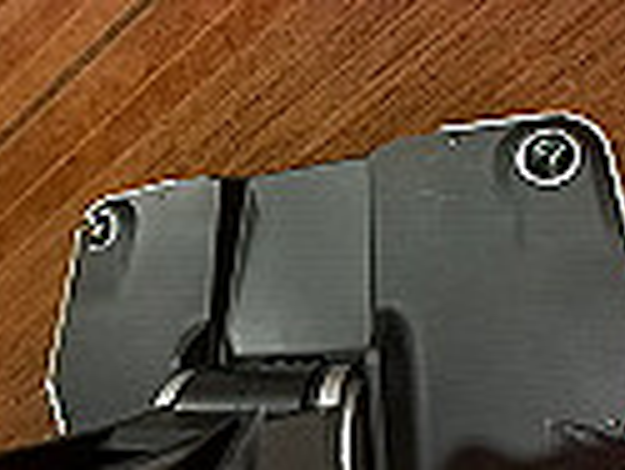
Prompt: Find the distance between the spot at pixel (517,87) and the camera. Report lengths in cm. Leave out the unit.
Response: 69.0

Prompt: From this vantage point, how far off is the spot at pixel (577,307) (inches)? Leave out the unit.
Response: 14.1

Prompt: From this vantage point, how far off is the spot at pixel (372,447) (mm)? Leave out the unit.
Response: 374

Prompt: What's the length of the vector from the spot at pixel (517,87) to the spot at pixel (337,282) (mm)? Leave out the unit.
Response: 464

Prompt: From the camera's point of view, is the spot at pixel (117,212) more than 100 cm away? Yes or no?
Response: no

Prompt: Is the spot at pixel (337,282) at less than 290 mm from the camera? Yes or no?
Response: no

